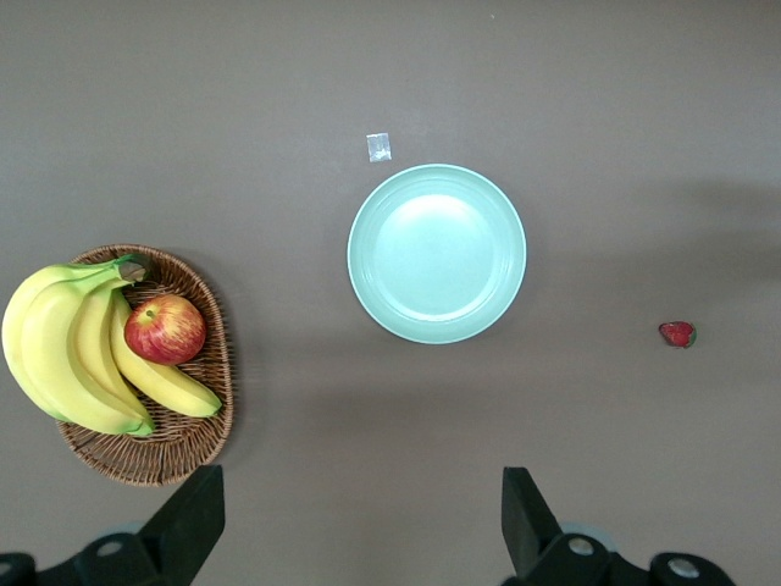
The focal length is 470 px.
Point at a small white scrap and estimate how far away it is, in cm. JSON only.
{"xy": [378, 148], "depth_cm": 52.9}
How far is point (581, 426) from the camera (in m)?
0.574
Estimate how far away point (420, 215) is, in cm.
53.5
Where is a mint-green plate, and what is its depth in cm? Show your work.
Pixel: (437, 253)
Edges: (347, 254), (526, 254)
Apparent size = 526 − 347 = 179 px
Physical size ≈ 19.9 cm
Distance from the camera = focal length × physical size ÷ apparent size = 470 × 19.9 ÷ 179 = 52.3 cm
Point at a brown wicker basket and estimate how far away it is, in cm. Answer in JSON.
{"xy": [201, 446], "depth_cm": 55.3}
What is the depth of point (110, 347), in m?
0.504
